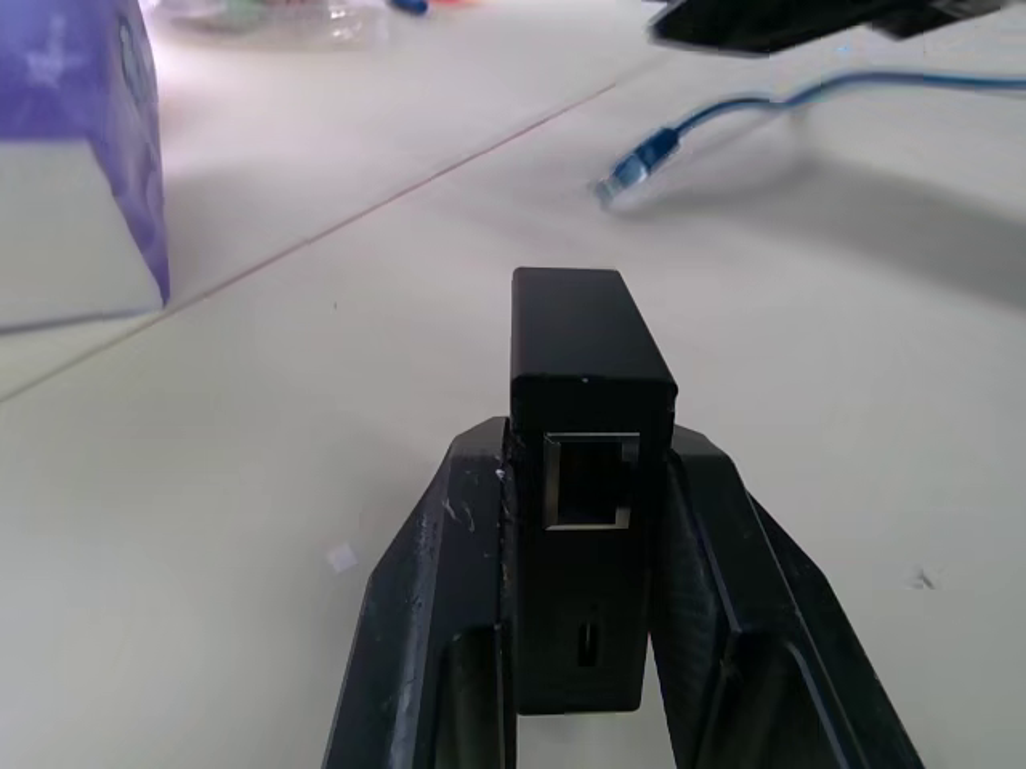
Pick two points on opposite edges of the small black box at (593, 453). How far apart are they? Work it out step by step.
Actual span ≈ 6.8 cm
Opposite edges: (593, 271), (593, 710)
Apparent span = 710 - 271 = 439 px
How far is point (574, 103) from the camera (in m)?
0.301
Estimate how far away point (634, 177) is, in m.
0.240
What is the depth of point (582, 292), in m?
0.101
